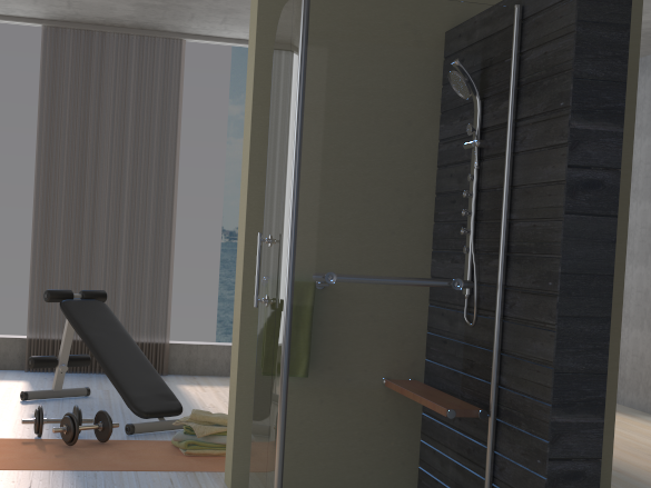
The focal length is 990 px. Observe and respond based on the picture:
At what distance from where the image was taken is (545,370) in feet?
11.2

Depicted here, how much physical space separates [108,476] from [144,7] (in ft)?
12.4

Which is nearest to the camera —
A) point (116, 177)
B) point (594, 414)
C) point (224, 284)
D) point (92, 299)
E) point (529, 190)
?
point (594, 414)

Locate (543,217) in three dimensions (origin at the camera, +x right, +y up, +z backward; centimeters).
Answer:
(77, 9, -351)

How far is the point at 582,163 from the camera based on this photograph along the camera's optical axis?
3383 millimetres

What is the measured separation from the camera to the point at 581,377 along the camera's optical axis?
3392 mm

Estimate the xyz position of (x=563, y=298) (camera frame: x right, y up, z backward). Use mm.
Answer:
(807, -186, -3373)

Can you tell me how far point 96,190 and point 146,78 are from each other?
0.99 metres

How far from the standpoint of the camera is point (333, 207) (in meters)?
3.60

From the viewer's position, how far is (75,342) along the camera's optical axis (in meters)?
7.81

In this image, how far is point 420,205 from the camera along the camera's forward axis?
12.1 feet

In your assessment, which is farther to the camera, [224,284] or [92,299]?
[224,284]

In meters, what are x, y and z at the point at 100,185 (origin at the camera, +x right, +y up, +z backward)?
(-1.79, 0.47, -7.84)

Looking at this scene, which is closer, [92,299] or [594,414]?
[594,414]

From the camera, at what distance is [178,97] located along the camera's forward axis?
7.96 m

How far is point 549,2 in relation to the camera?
11.7 feet

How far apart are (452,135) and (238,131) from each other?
1412 inches

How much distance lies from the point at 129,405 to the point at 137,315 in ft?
7.71

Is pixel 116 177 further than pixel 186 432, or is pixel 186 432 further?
pixel 116 177

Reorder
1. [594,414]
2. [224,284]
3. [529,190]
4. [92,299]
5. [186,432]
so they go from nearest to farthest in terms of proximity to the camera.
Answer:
[594,414]
[529,190]
[186,432]
[92,299]
[224,284]

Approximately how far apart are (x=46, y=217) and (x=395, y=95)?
4761mm

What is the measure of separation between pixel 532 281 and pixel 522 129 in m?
0.59

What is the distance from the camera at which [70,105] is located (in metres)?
7.76
